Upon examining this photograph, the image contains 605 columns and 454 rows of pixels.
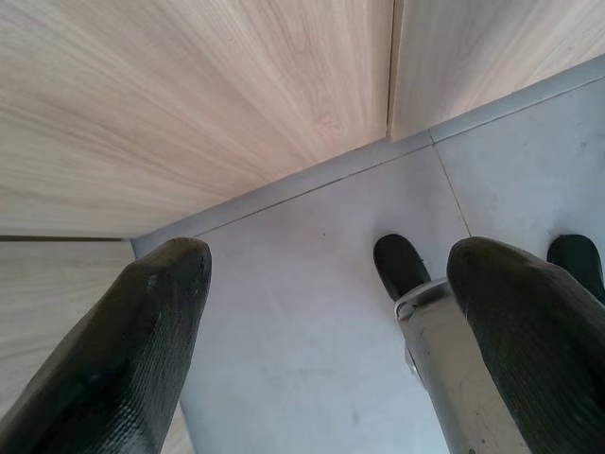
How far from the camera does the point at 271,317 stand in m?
0.678

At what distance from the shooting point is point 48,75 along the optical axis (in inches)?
8.92

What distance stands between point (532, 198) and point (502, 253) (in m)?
0.613

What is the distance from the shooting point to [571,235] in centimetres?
58.5

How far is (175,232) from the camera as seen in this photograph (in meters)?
0.705

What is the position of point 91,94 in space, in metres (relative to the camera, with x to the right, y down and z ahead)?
(-0.141, -0.088, 0.255)

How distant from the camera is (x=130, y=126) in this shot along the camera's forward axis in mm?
311

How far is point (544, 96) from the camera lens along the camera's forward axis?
60.6cm

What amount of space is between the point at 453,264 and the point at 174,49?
0.723 ft

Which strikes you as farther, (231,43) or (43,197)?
(43,197)

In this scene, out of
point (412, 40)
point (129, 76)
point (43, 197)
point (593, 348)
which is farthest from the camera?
point (43, 197)

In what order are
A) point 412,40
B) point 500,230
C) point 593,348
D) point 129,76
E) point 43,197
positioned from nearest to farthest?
point 593,348 < point 129,76 < point 412,40 < point 43,197 < point 500,230

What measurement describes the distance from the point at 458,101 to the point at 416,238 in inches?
8.78

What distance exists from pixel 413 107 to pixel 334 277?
0.311m

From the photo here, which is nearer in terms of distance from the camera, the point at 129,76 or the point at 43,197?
the point at 129,76

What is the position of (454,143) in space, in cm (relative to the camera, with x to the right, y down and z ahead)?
(25.2, -13.6, 62.8)

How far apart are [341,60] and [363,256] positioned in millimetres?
385

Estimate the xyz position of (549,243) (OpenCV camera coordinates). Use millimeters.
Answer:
(391, 28, 595)

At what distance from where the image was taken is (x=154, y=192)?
486mm

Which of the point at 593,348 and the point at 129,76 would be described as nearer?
the point at 593,348

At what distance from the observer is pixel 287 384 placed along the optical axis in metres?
0.672

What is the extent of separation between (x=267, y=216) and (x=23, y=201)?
0.367m

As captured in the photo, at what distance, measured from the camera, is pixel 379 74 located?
376mm
